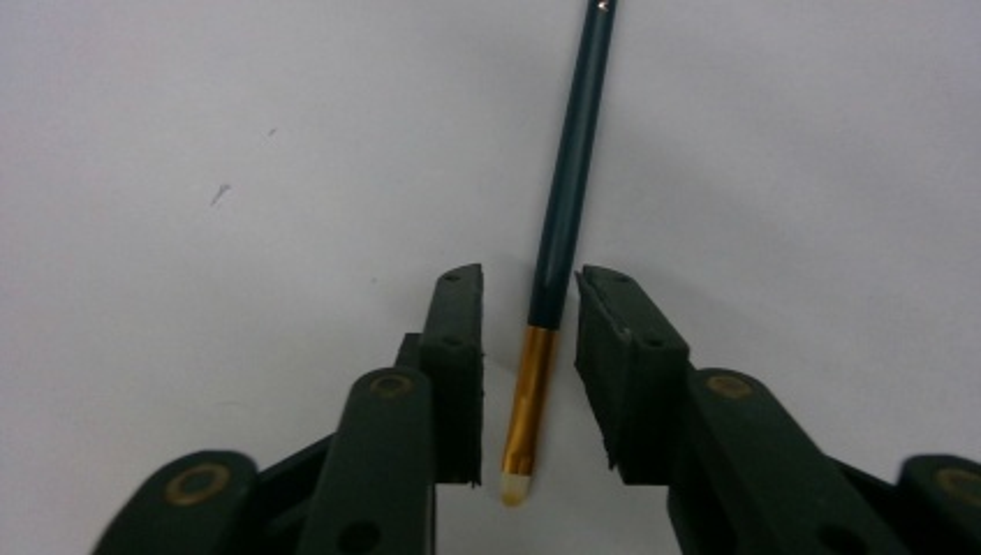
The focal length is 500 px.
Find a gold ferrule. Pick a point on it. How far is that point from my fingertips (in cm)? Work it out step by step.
Where the fingertips would meet: pixel (529, 306), depth ≈ 11.2 cm
Gold ferrule: pixel (540, 350), depth ≈ 11.8 cm
Forward = object depth - fingertip depth = 11.8 - 11.2 = 0.6 cm
Right of the fingertips ≈ 0.3 cm
Down from the fingertips ≈ 1.1 cm
Straight-line distance = sqrt(forward^2 + right^2 + down^2) = sqrt(0.6^2 + 0.3^2 + 1.1^2) = 1.3 cm
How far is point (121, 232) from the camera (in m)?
0.121
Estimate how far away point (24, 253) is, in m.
0.122
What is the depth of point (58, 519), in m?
0.127
